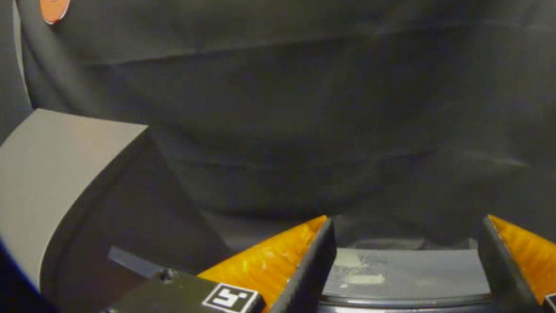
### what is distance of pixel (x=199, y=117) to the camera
62.0 centimeters

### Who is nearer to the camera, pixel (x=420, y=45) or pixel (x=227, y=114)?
pixel (x=420, y=45)

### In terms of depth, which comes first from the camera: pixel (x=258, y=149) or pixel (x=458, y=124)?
pixel (x=458, y=124)

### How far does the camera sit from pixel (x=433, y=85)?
45.4 centimeters

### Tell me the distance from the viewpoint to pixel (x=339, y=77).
49.1 centimeters

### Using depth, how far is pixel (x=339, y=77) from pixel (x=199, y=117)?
30.1 centimeters

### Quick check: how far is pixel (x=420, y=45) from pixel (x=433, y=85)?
8.5 centimeters

